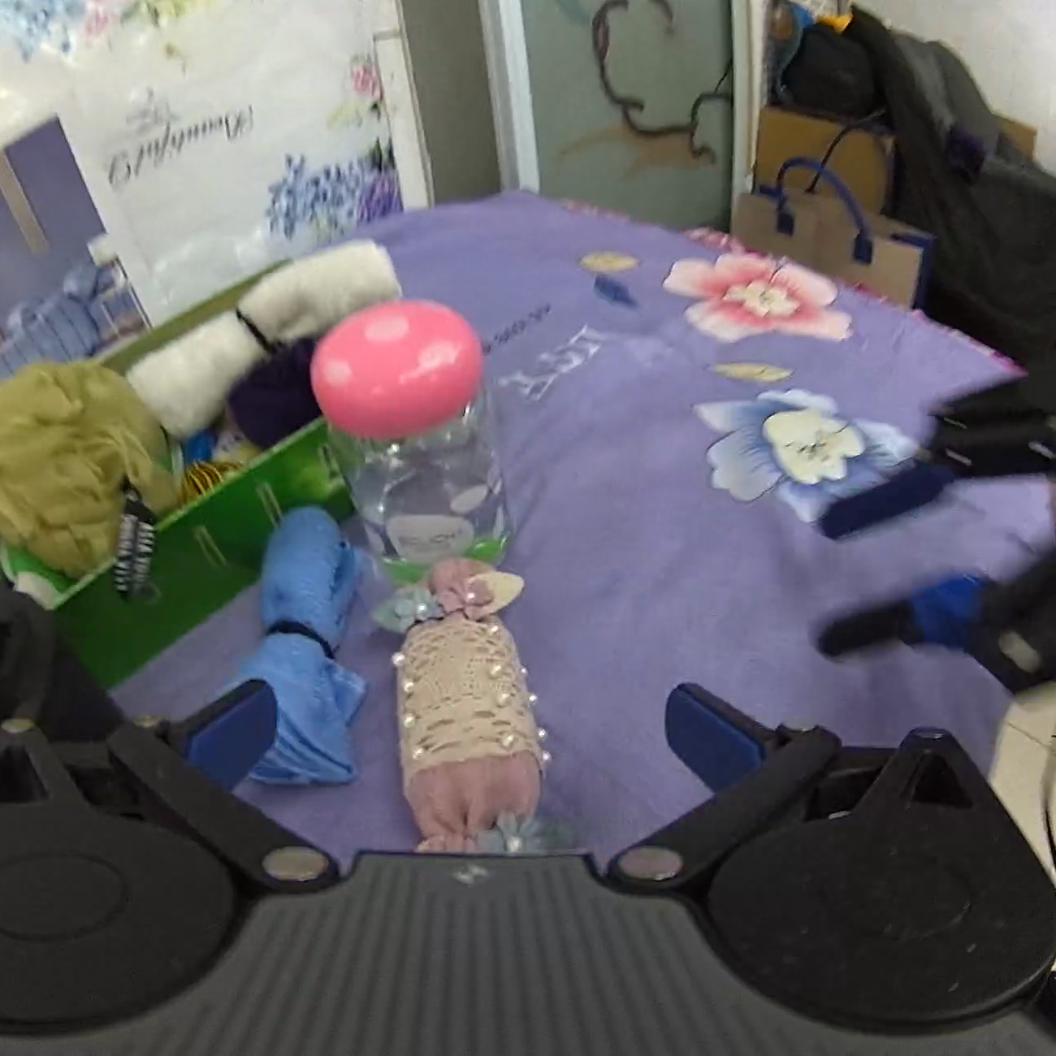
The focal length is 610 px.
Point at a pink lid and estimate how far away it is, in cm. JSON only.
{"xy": [400, 368], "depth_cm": 20.0}
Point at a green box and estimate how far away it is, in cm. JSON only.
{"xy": [210, 547], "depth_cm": 26.7}
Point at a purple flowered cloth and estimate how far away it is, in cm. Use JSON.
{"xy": [684, 416], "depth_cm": 33.9}
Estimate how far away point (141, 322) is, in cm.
43.3
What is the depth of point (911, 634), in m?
0.134
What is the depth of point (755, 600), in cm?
24.4
